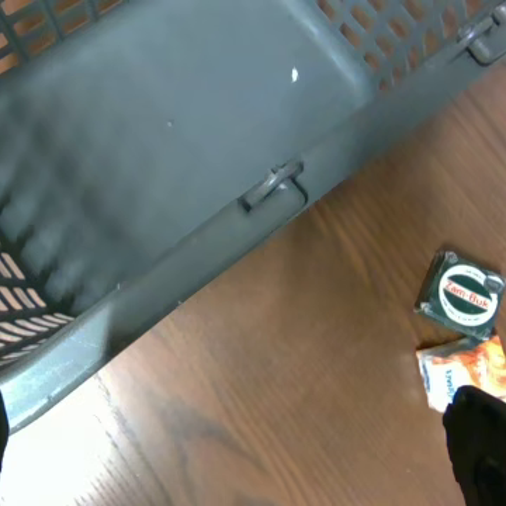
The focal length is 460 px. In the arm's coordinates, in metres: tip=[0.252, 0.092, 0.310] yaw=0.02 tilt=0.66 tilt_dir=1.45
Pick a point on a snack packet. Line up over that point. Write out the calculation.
Snack packet: at (464, 363)
Where the gripper would land: (182, 359)
Error right in the picture: about 0.243 m
Error up in the picture: about -0.001 m
Picture right, in the arm's axes = (cos(yaw), sin(yaw)) = (cos(0.02), sin(0.02)) = (1.000, 0.020)
Picture up, in the arm's axes = (-sin(yaw), cos(yaw)) = (-0.020, 1.000)
Move = error right * picture right + error up * picture up = 0.243 * (1.000, 0.020) + (-0.001) * (-0.020, 1.000) = (0.243, 0.004) m
New position = tip + move = (0.252, 0.092) + (0.243, 0.004) = (0.495, 0.096) m
Length of the move = sqrt(0.243^2 + 0.004^2) = 0.243 m
Lined up before moving (within 0.02 m)? 0.243 >= 0.02, so no
